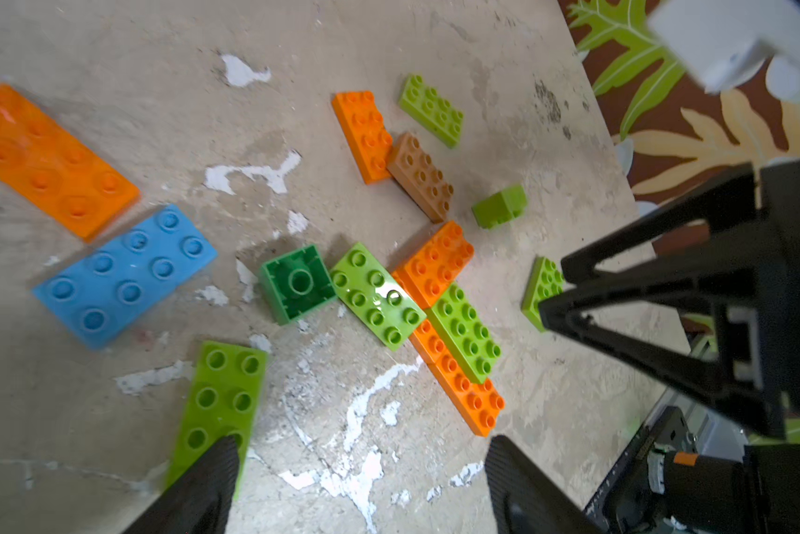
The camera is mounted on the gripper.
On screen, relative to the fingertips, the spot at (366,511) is lower.
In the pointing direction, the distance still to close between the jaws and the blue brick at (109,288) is 58 mm.
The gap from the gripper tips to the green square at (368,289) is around 107 mm.
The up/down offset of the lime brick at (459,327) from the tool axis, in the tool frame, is 41 mm down.
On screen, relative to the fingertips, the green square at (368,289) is higher.
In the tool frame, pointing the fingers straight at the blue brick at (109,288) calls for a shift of 111 mm left and 22 mm up.
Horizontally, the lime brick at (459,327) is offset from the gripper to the right.
